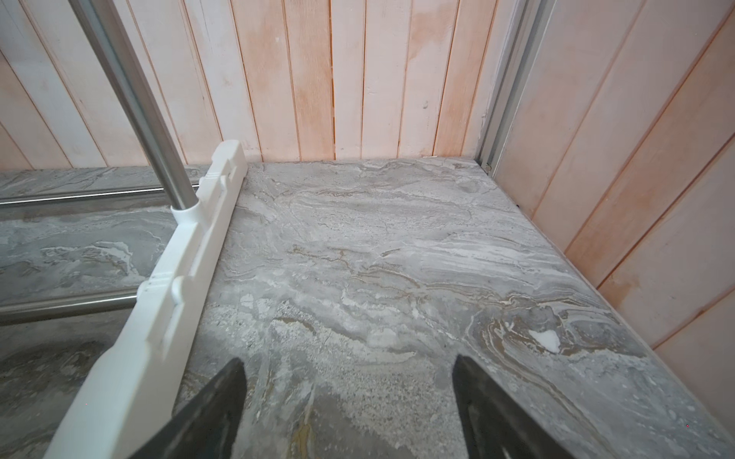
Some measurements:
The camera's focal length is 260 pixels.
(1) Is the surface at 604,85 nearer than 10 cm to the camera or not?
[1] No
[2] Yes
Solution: 1
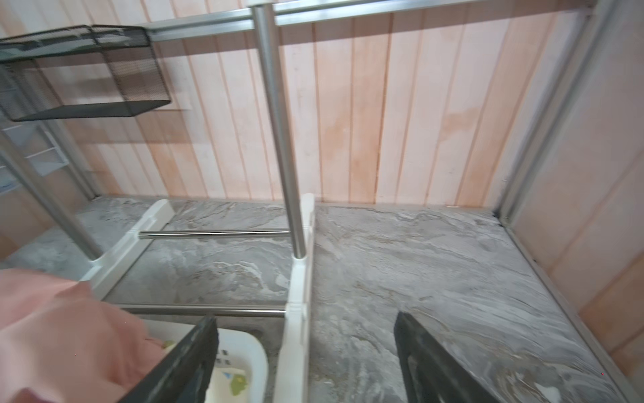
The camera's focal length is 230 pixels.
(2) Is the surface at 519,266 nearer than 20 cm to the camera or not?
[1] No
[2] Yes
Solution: 1
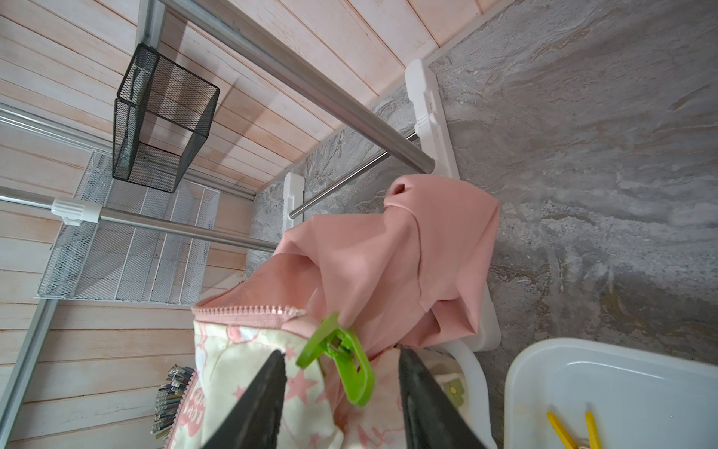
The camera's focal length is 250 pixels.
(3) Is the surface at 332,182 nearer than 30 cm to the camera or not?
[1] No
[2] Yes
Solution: 1
